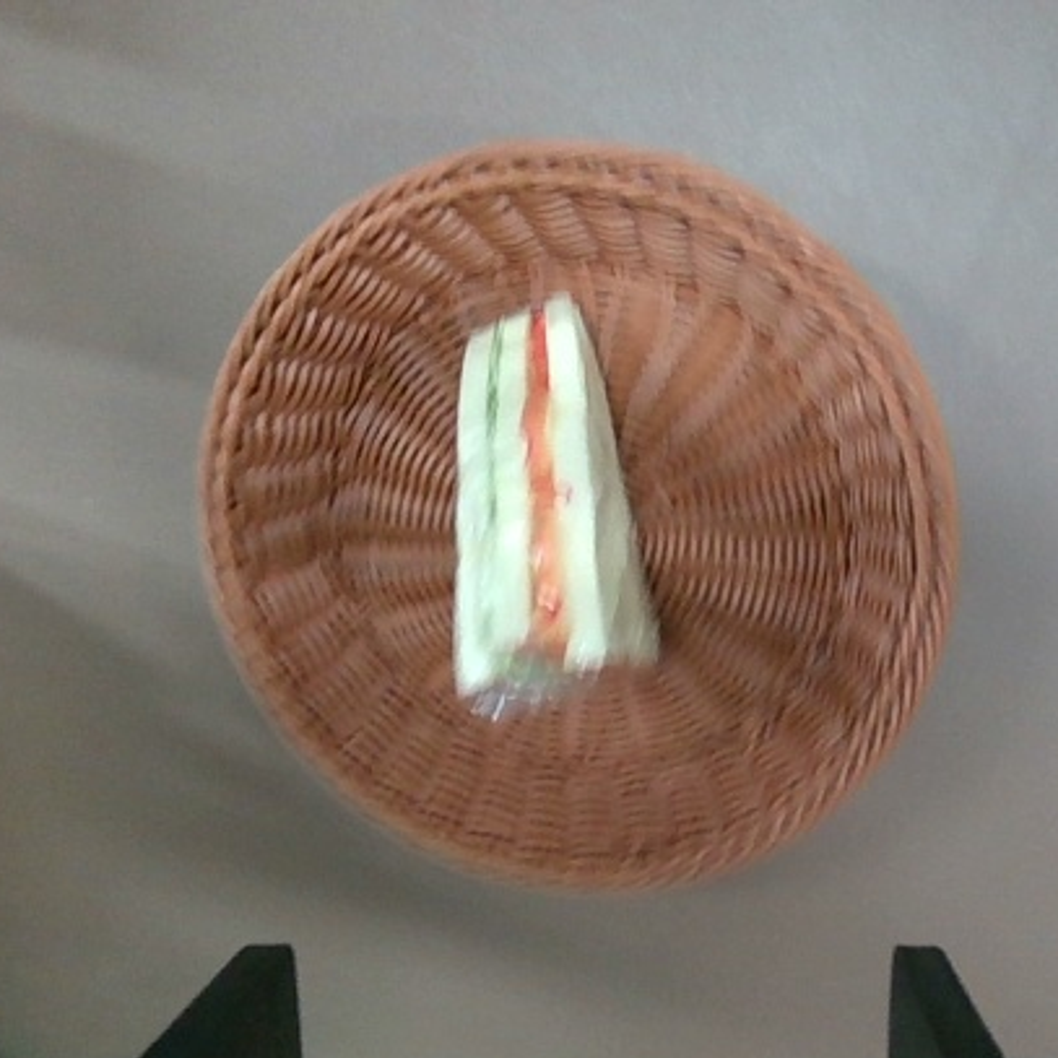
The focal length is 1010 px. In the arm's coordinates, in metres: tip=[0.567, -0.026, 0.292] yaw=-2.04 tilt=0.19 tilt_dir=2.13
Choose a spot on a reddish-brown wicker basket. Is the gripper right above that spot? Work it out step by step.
Reddish-brown wicker basket: at (804, 521)
Going straight down, the gripper lands at: (710, 549)
Error right in the picture ≈ 0.039 m
Error up in the picture ≈ 0.012 m
Picture right, in the arm's axes = (cos(yaw), sin(yaw)) = (cos(-2.04), sin(-2.04)) = (-0.452, -0.892)
Picture up, in the arm's axes = (-sin(yaw), cos(yaw)) = (0.892, -0.452)
Move = error right × picture right + error up × picture up = 0.039 × (-0.452, -0.892) + 0.012 × (0.892, -0.452) = (-0.007, -0.040) m
Target = tip + move = (0.567, -0.026) + (-0.007, -0.040) = (0.560, -0.066) m
Length of the move = √((-0.007)² + (-0.040)²) = 0.041 m
Lined up (within 0.02 m)? 0.041 ≥ 0.02, so no
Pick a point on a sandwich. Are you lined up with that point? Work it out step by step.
Sandwich: at (541, 505)
Going straight down, the gripper lands at: (710, 549)
Error right in the picture ≈ -0.051 m
Error up in the picture ≈ 0.035 m
Picture right, in the arm's axes = (cos(yaw), sin(yaw)) = (cos(-2.04), sin(-2.04)) = (-0.452, -0.892)
Picture up, in the arm's axes = (-sin(yaw), cos(yaw)) = (0.892, -0.452)
Move = error right × picture right + error up × picture up = -0.051 × (-0.452, -0.892) + 0.035 × (0.892, -0.452) = (0.054, 0.030) m
Target = tip + move = (0.567, -0.026) + (0.054, 0.030) = (0.621, 0.004) m
Length of the move = √(0.054² + 0.030²) = 0.062 m
Lined up (within 0.02 m)? 0.062 ≥ 0.02, so no
